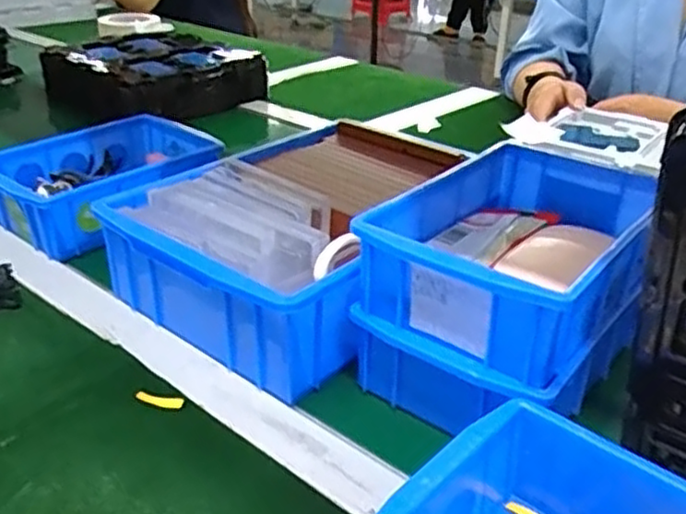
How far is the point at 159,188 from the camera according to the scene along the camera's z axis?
539mm

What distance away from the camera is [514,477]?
0.367 metres

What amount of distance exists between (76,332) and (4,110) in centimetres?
80.9

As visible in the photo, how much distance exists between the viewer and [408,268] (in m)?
0.393

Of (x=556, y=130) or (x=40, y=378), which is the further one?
(x=556, y=130)

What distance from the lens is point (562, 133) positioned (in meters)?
0.751

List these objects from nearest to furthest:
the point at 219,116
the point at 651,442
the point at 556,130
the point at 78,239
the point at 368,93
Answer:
1. the point at 651,442
2. the point at 78,239
3. the point at 556,130
4. the point at 219,116
5. the point at 368,93

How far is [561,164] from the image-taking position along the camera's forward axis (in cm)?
52.9

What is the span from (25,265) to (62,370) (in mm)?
168

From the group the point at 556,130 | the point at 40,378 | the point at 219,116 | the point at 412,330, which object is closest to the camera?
the point at 412,330

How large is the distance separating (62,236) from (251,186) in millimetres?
186

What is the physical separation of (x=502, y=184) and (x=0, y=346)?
38.4cm

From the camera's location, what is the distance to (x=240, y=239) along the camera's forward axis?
0.487 metres

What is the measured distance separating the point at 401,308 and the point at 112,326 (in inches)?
9.29

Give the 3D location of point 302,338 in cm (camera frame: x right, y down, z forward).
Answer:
(-2.5, 5.0, 43.1)

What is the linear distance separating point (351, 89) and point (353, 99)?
0.90 inches

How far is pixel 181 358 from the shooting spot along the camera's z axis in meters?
0.486

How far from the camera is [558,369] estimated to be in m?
0.381

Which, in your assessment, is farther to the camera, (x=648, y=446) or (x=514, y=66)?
(x=514, y=66)

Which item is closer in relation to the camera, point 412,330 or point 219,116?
point 412,330

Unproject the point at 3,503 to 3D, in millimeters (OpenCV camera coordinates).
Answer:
(-180, 131, 370)

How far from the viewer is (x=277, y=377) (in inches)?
17.58

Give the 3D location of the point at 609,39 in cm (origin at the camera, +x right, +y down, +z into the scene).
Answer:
(38.1, -31.2, 102.0)
